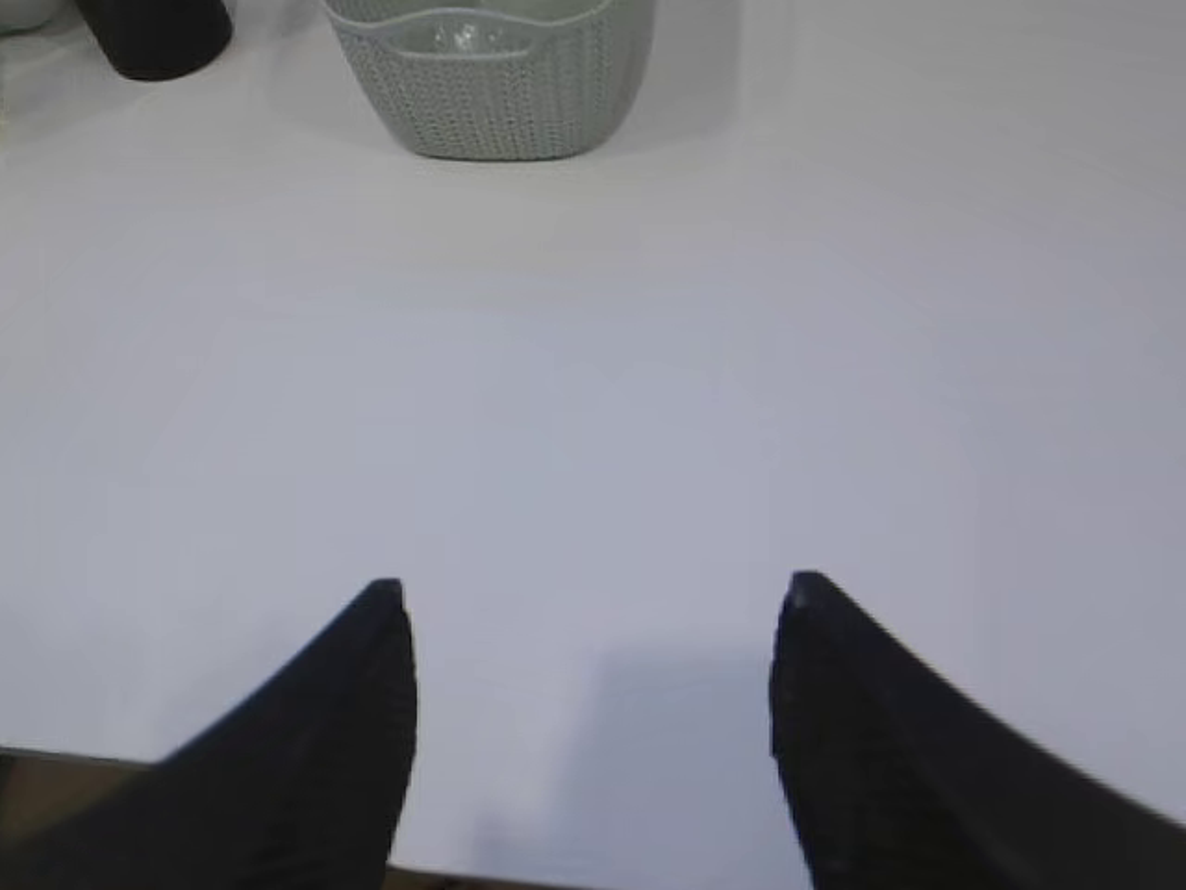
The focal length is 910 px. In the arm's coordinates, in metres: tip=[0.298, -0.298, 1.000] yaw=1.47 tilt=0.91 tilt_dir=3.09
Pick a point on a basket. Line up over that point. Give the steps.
Basket: pixel (492, 84)
Going straight down, the gripper lands at: (617, 778)
Error right in the picture ≈ -0.051 m
Error up in the picture ≈ 0.315 m
Picture right, in the arm's axes = (cos(yaw), sin(yaw)) = (cos(1.47), sin(1.47)) = (0.101, 0.995)
Picture up, in the arm's axes = (-sin(yaw), cos(yaw)) = (-0.995, 0.101)
Move = error right * picture right + error up * picture up = -0.051 * (0.101, 0.995) + 0.315 * (-0.995, 0.101) = (-0.319, -0.019) m
Target = tip + move = (0.298, -0.298) + (-0.319, -0.019) = (-0.021, -0.317) m
Distance to move = sqrt((-0.319)^2 + (-0.019)^2) = 0.320 m
Lined up before the move (within 0.02 m)? 0.320 >= 0.02, so no
